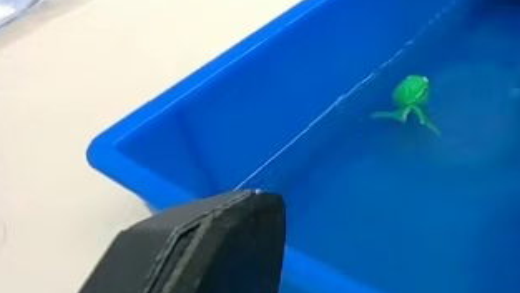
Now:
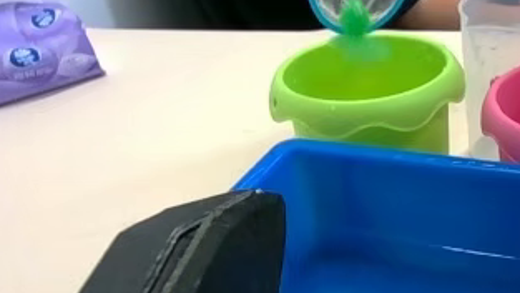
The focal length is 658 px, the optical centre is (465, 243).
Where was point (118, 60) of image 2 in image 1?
out of view
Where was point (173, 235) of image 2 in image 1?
on the gripper
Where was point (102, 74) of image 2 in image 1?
out of view
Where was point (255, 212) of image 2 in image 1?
on the gripper
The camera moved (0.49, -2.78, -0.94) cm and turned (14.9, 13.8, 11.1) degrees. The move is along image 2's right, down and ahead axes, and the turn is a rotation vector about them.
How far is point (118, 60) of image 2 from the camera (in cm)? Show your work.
Match in image 1: out of view, so can't triangulate
Depth by eye ≈ 69.6 cm
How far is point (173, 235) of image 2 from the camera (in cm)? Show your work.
Match in image 1: it moves with the camera, so can't triangulate
Depth by eye ≈ 7.1 cm
